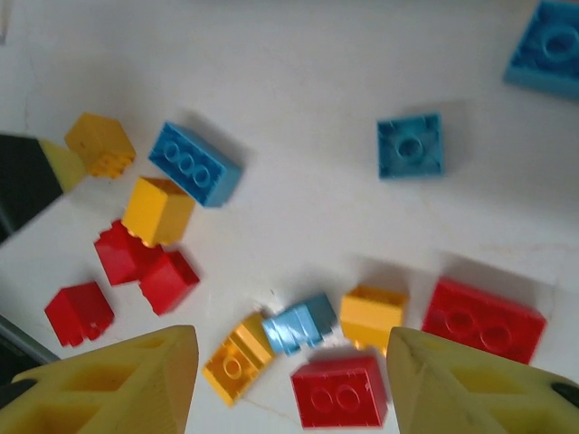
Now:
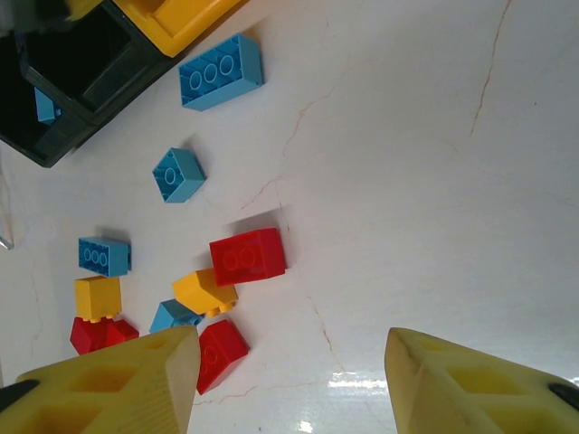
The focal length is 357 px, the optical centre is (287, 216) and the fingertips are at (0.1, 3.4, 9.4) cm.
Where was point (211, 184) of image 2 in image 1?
[445, 184]
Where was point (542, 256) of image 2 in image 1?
out of view
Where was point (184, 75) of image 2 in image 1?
[541, 20]
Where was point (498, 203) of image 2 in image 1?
out of view
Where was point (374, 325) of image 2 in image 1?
out of view
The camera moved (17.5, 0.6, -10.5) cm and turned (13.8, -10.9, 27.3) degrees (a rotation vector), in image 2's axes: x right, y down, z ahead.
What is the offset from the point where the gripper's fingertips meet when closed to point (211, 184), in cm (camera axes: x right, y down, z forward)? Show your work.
In image 1: (445, 184)
Lens distortion: small
Corrected for the turn = (445, 184) rotated by (-13.8, 10.9, -27.3) degrees = (513, 176)
Disparity in x = 513 - 211 = 302 px
Pixels from centre = 513 - 287 = 226 px
Depth = (focal length × move right - pixels from centre × move ahead) / disparity = (357 × 17.5 - 226 × (-10.5)) / 302 = (6247.5 - (-2373)) / 302 = 8620.5 / 302 = 28.5 cm
Right of the camera = (x - centre x) × depth / focal length = (211 - 287) × 28.5 / 357 = -6.1 cm
Down from the camera = (y - centre y) × depth / focal length = (184 - 216) × 28.5 / 357 = -2.6 cm
From the fingertips = (right, down, depth) - fingertips = (-6.1, -2.6, 28.5) - (0.1, 3.4, 9.4) = (-6.2, -6.0, 19.1) cm
Between the fingers? no
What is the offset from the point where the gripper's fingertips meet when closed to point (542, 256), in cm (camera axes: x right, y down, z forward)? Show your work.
In image 1: out of view, so can't triangulate
Estimated depth ≈ 15.9 cm
Right of the camera = (x - centre x) × depth / focal length = (542 - 287) × 15.9 / 357 = 11.4 cm
Down from the camera = (y - centre y) × depth / focal length = (256 - 216) × 15.9 / 357 = 1.8 cm
From the fingertips = (right, down, depth) - fingertips = (11.4, 1.8, 15.9) - (0.1, 3.4, 9.4) = (11.3, -1.6, 6.5) cm
Between the fingers? no
